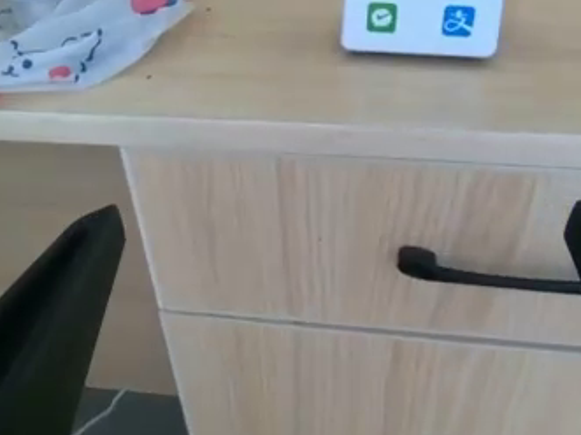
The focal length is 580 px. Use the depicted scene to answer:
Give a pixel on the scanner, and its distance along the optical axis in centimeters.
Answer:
[425, 4], 34.7 centimeters

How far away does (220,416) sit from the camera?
1.608 ft

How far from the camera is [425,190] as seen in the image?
31.8 centimetres

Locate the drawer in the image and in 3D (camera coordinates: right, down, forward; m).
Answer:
(485, 272), at (0.120, 0.035, 0.350)

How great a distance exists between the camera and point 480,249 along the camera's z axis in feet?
1.114

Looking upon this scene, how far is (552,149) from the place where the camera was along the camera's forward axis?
0.959 feet

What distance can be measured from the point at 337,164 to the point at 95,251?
220 millimetres

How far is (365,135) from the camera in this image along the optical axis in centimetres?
30.6

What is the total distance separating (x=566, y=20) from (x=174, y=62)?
11.12 inches

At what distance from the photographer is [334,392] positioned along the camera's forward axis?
0.451m

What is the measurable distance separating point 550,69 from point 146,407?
3.648 feet

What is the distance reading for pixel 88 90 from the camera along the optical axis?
0.344 m

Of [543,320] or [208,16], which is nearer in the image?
[543,320]

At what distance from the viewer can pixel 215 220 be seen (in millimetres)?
352

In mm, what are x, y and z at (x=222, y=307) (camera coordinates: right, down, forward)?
(-49, 64, 402)

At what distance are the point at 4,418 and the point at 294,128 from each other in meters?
0.253

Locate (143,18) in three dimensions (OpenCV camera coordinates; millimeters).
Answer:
(-92, -124, 366)

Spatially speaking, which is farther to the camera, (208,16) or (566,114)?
(208,16)

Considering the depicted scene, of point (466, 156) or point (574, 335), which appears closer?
point (466, 156)
